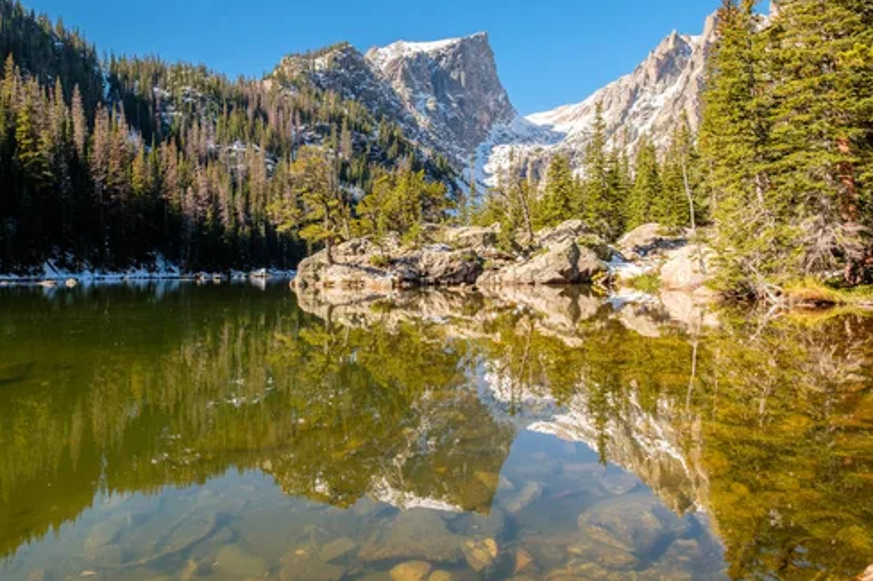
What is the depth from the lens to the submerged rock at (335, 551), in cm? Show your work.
Opposite edges: (318, 556), (354, 542)
Physical size across the view ~ 37.5 cm
Size in the image = sqrt((354 - 318)**2 + (556 - 542)**2) = 39 px
Focal length ~ 510 px
Distance = focal length * physical size / size in the image = 510 * 37.5 / 39 = 490.4 cm
